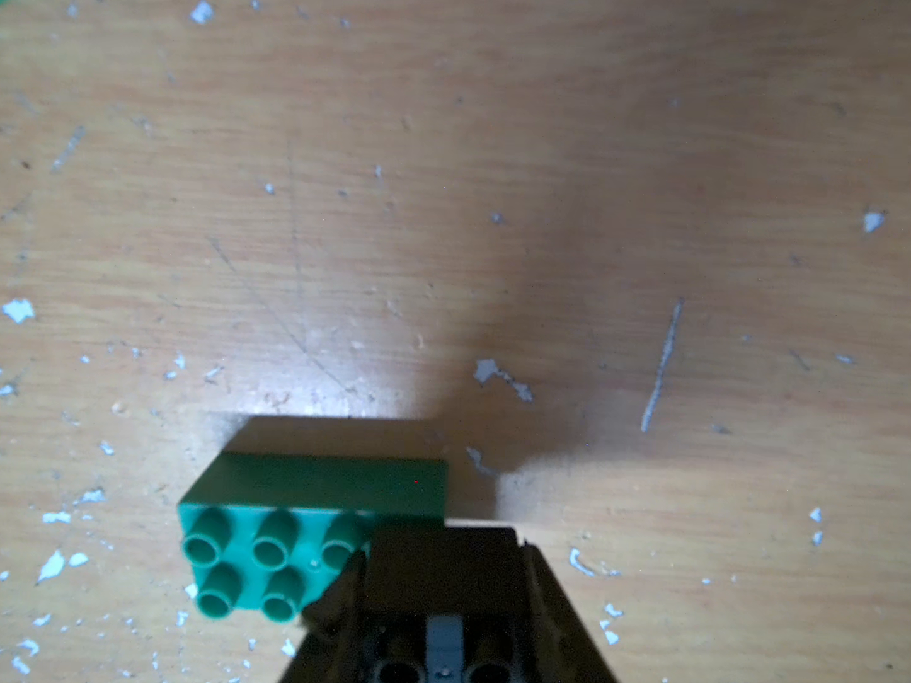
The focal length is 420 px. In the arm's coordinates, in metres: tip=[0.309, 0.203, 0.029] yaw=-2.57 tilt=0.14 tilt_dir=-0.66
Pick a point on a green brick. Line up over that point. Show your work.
Green brick: pixel (279, 516)
Spot straight below the gripper: (433, 572)
Error right in the picture: about -0.035 m
Error up in the picture: about 0.010 m
Picture right, in the arm's axes = (cos(yaw), sin(yaw)) = (cos(-2.57), sin(-2.57)) = (-0.841, -0.541)
Picture up, in the arm's axes = (-sin(yaw), cos(yaw)) = (0.541, -0.841)
Move = error right * picture right + error up * picture up = -0.035 * (-0.841, -0.541) + 0.010 * (0.541, -0.841) = (0.035, 0.011) m
New position = tip + move = (0.309, 0.203) + (0.035, 0.011) = (0.344, 0.214) m
Length of the move = sqrt(0.035^2 + 0.011^2) = 0.037 m
Lined up before the move (within 0.02 m)? 0.037 >= 0.02, so no
